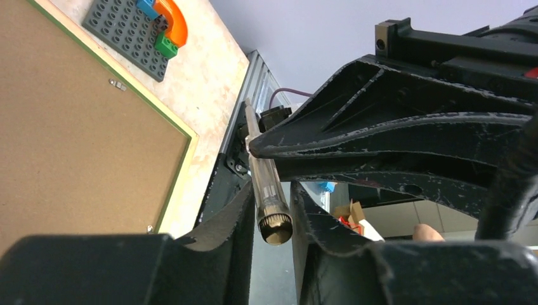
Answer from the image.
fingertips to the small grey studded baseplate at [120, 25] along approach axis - 32 cm
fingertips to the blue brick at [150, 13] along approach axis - 38 cm
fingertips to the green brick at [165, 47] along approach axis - 34 cm
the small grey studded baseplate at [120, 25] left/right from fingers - left 23 cm
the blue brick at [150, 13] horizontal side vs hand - left
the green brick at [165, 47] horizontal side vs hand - left
